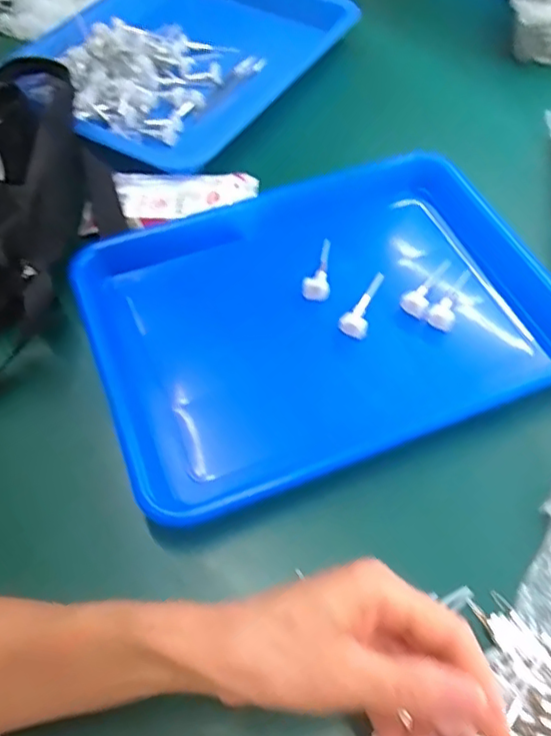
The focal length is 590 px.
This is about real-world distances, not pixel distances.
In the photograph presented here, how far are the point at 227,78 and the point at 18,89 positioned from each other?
0.671 ft

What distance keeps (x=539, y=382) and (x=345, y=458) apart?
0.478 ft

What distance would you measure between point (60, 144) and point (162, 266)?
12.5cm

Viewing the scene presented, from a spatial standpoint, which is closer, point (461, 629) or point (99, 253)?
point (461, 629)

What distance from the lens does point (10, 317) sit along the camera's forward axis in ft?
1.49

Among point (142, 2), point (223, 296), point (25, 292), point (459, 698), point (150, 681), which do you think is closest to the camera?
point (459, 698)

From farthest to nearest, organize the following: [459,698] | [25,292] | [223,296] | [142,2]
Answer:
[142,2] → [223,296] → [25,292] → [459,698]

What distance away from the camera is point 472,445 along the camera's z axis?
40.3 centimetres

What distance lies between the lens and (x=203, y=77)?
0.64 metres

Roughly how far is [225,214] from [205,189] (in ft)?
0.16

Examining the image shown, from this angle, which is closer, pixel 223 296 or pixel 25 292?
pixel 25 292

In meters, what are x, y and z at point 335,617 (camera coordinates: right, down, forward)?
(0.025, 0.105, 0.244)

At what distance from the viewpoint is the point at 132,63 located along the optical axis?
638 millimetres

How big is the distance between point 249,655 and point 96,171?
0.45 m

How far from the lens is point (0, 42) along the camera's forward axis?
70.4cm

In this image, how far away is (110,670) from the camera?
263 millimetres

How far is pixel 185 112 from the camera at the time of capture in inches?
23.79

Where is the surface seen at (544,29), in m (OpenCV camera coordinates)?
(0.282, -0.354, 0.629)

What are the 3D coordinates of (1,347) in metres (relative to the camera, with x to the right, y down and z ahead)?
(-0.200, -0.014, 0.446)

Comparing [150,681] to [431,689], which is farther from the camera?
[150,681]

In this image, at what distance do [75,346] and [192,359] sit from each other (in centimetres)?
9.4

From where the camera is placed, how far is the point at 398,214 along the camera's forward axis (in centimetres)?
50.8

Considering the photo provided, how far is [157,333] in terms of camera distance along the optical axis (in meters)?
0.47
